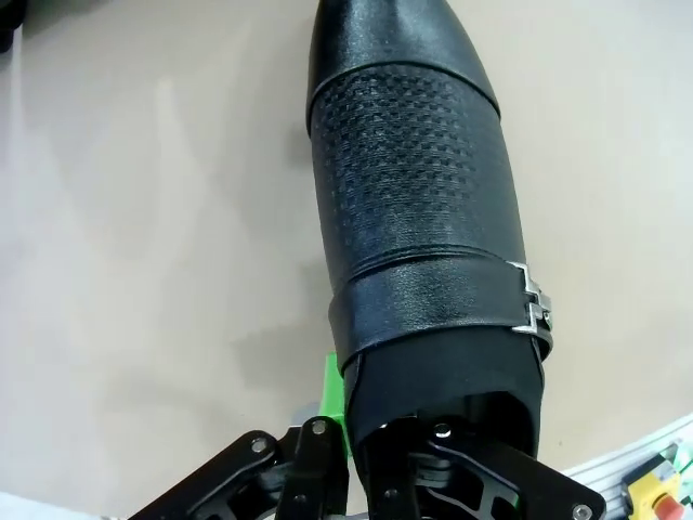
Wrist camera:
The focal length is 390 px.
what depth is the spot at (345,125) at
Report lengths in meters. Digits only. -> 0.129
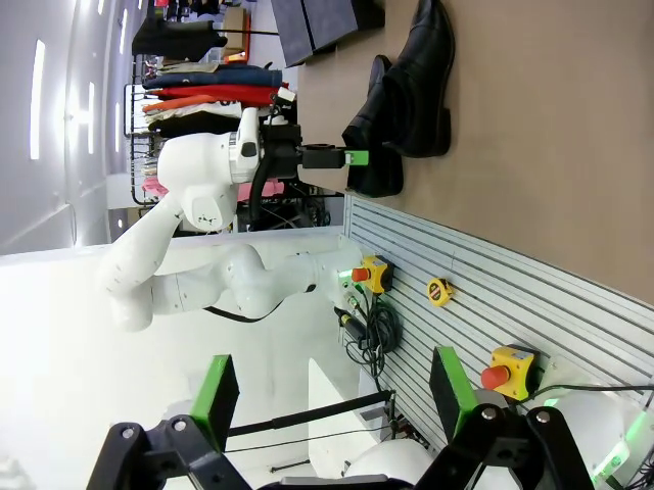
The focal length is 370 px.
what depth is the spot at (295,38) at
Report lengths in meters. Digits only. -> 0.870
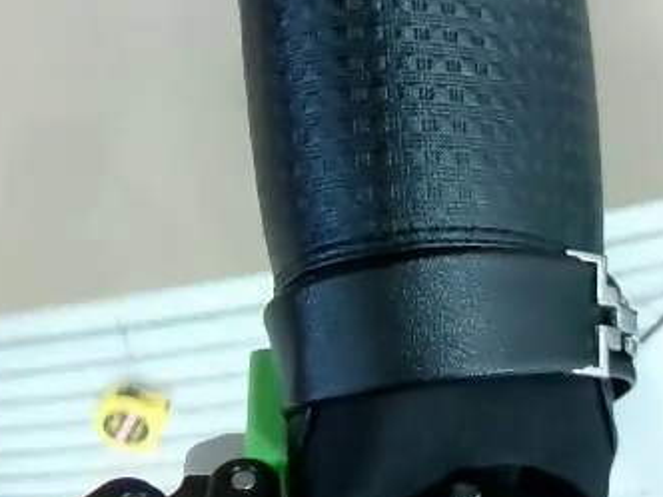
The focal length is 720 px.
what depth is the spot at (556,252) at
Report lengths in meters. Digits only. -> 0.116
